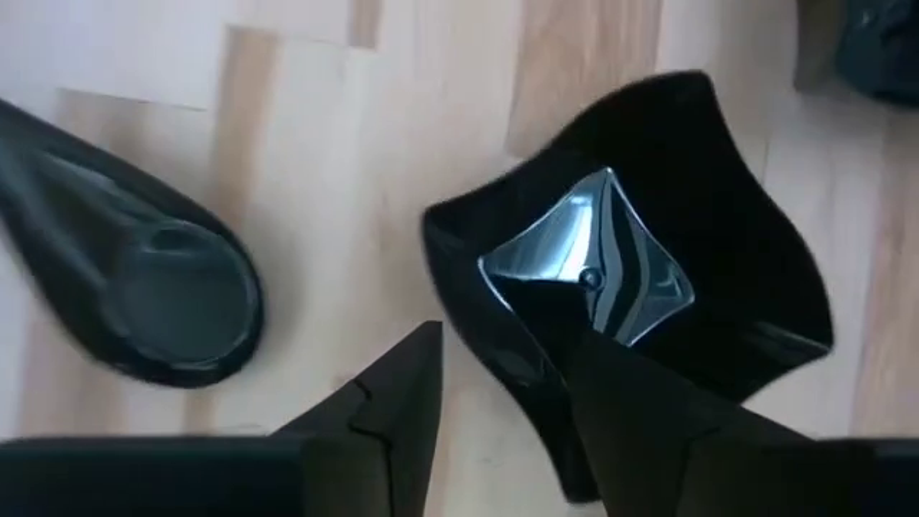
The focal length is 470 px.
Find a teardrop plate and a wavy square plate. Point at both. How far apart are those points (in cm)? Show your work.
Teardrop plate: pixel (144, 287), depth ~ 12.5 cm
Wavy square plate: pixel (631, 273), depth ~ 12.6 cm
Offset across the image ~ 13.2 cm
Depth offset = 12.6 - 12.5 = 0.1 cm
Straight-line distance = sqrt(offset across the image**2 + depth offset**2) = sqrt(13.2**2 + 0.1**2) = 13.2 cm
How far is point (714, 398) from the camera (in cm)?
7.0
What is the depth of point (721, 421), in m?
0.062
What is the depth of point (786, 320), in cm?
12.4
